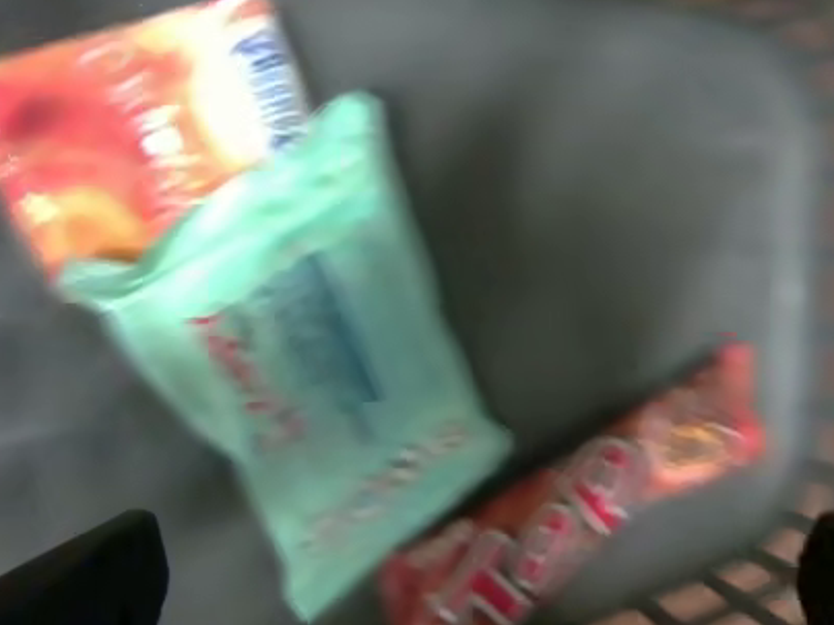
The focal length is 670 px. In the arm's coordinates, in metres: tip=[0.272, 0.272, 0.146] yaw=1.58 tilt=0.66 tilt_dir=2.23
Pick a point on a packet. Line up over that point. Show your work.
Packet: at (108, 122)
Going straight down, the gripper lands at: (281, 413)
Gap right in the picture ≈ -0.038 m
Gap up in the picture ≈ 0.072 m
Picture right, in the arm's axes = (cos(yaw), sin(yaw)) = (cos(1.58), sin(1.58)) = (-0.009, 1.000)
Picture up, in the arm's axes = (-sin(yaw), cos(yaw)) = (-1.000, -0.009)
Move = gap right × picture right + gap up × picture up = -0.038 × (-0.009, 1.000) + 0.072 × (-1.000, -0.009) = (-0.072, -0.039) m
Goal = tip + move = (0.272, 0.272) + (-0.072, -0.039) = (0.200, 0.233) m
Length of the move = √((-0.072)² + (-0.039)²) = 0.082 m
Lined up already (within 0.02 m)? 0.082 ≥ 0.02, so no
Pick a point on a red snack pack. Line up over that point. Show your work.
Red snack pack: at (465, 582)
Going straight down, the gripper lands at: (281, 413)
Gap right in the picture ≈ 0.059 m
Gap up in the picture ≈ -0.063 m
Picture right, in the arm's axes = (cos(yaw), sin(yaw)) = (cos(1.58), sin(1.58)) = (-0.009, 1.000)
Picture up, in the arm's axes = (-sin(yaw), cos(yaw)) = (-1.000, -0.009)
Move = gap right × picture right + gap up × picture up = 0.059 × (-0.009, 1.000) + (-0.063) × (-1.000, -0.009) = (0.062, 0.060) m
Goal = tip + move = (0.272, 0.272) + (0.062, 0.060) = (0.334, 0.332) m
Length of the move = √(0.062² + 0.060²) = 0.086 m
Lined up already (within 0.02 m)? 0.086 ≥ 0.02, so no
